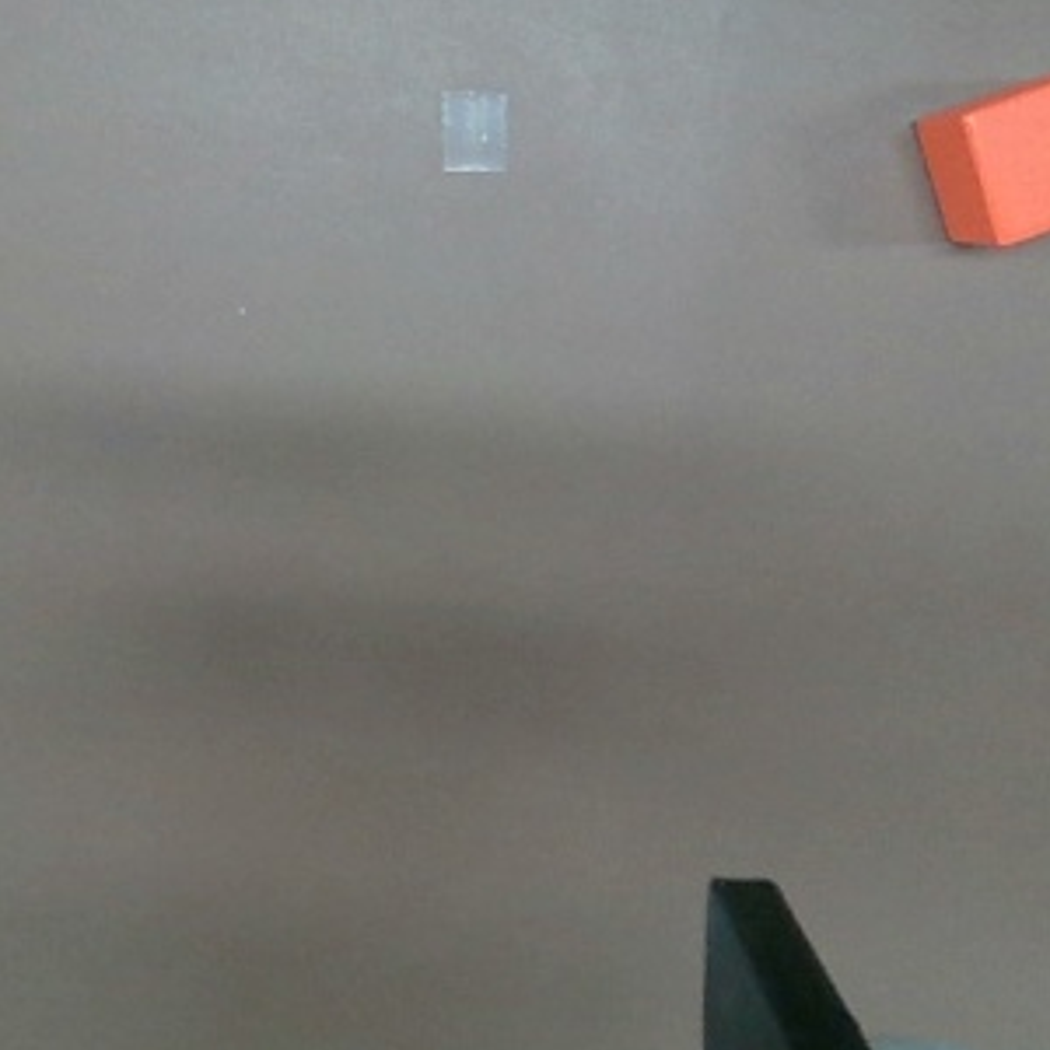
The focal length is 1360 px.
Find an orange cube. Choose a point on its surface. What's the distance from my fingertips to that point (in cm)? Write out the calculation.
Where the fingertips would meet: pixel (310, 909), depth: about 16.4 cm
Orange cube: pixel (1027, 162), depth: about 47.0 cm
Ahead = object depth - fingertip depth = 47.0 - 16.4 = 30.6 cm
Right of the fingertips: about 23.0 cm
Down from the fingertips: about -14.4 cm
Total distance = sqrt(ahead^2 + right^2 + down^2) = sqrt(30.6^2 + 23.0^2 + (-14.4)^2) = 40.9 cm
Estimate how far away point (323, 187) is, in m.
0.524
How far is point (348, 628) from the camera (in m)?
0.550
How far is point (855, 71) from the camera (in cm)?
51.3
